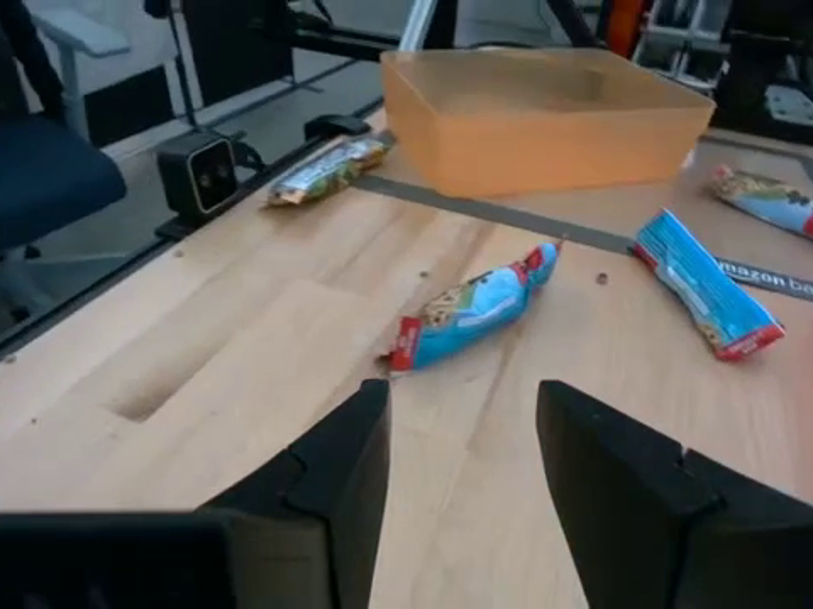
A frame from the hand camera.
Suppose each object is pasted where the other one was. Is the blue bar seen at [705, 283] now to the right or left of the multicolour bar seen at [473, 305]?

left

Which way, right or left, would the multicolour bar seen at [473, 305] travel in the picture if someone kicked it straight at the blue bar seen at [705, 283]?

right

